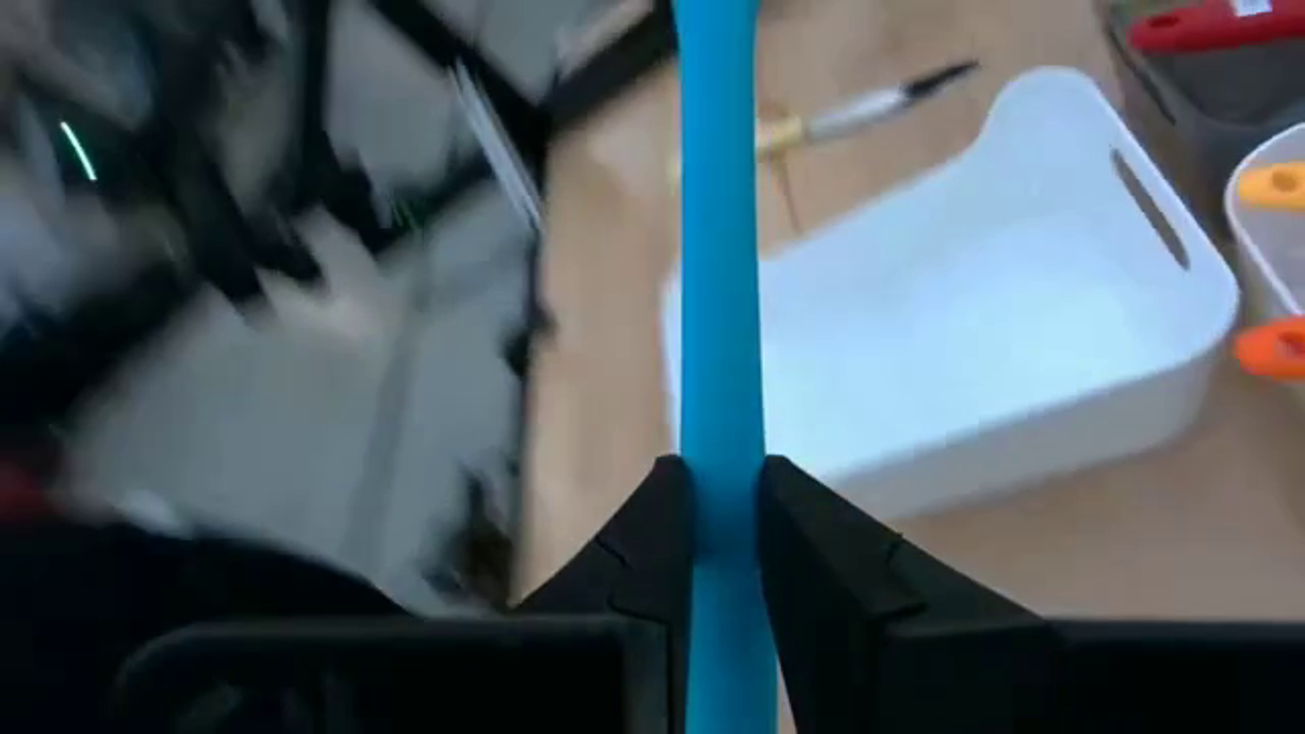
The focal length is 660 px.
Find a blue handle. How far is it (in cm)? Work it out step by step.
Pixel: (722, 435)
Edges: (682, 367), (759, 366)
Apparent span = √((759 - 682)² + (367 - 366)²) = 77 px
Physical span ≈ 1.2 cm
Depth = focal length × physical span / apparent span = 660 × 1.2 / 77 = 10.3 cm
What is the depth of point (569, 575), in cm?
6.6
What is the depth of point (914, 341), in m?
0.33
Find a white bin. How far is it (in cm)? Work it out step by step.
Pixel: (994, 327)
Edges: (883, 198), (1078, 467)
Apparent span = √((1078 - 883)² + (467 - 198)²) = 332 px
Physical span ≈ 14.0 cm
Depth = focal length × physical span / apparent span = 660 × 14.0 / 332 = 27.8 cm
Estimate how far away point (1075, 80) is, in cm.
24.2
